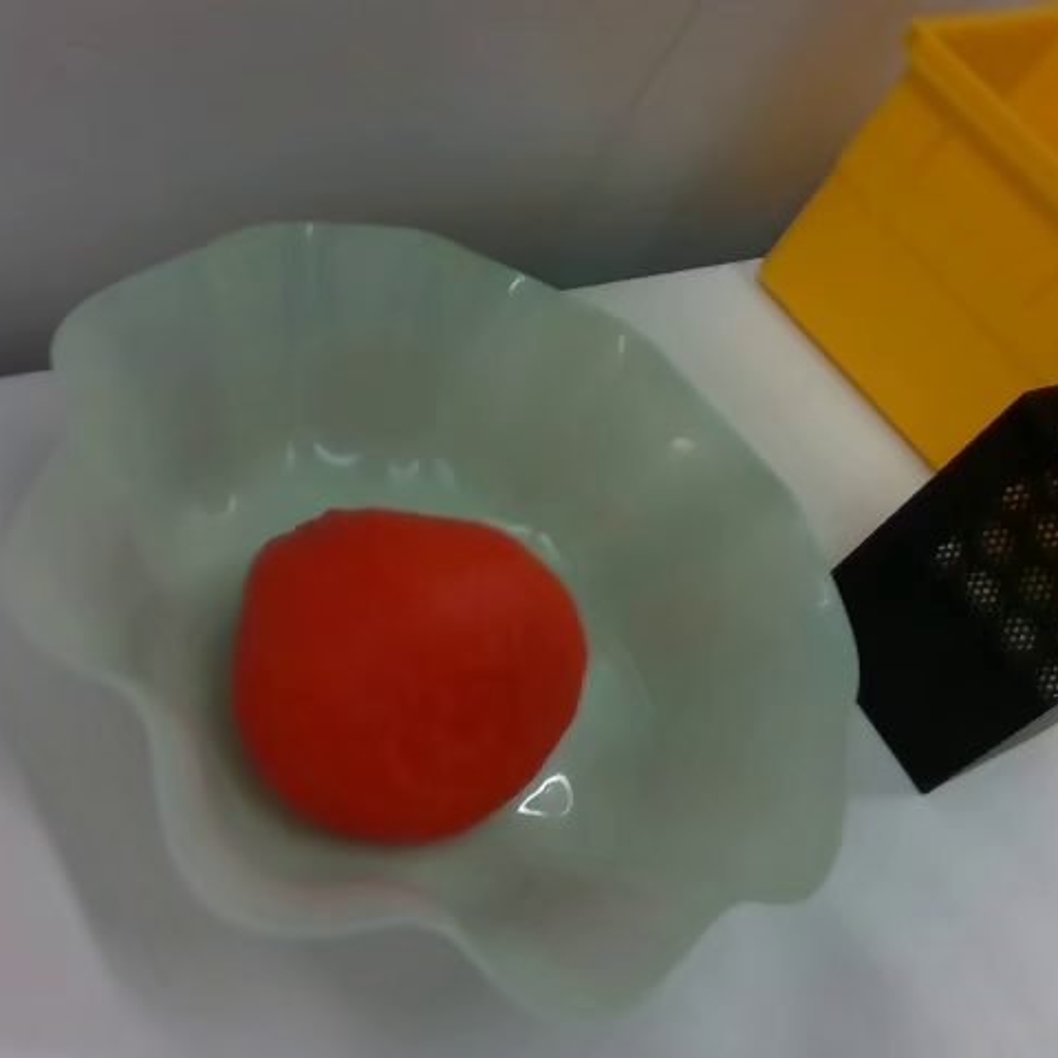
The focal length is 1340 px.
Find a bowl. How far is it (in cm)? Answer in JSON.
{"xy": [285, 373], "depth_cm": 36.7}
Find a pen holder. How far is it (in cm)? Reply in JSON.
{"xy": [1030, 578], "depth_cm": 37.3}
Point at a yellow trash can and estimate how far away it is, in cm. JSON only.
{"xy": [990, 247], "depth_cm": 46.8}
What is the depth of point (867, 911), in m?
0.380
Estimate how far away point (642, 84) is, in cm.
47.5
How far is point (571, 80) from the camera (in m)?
0.450
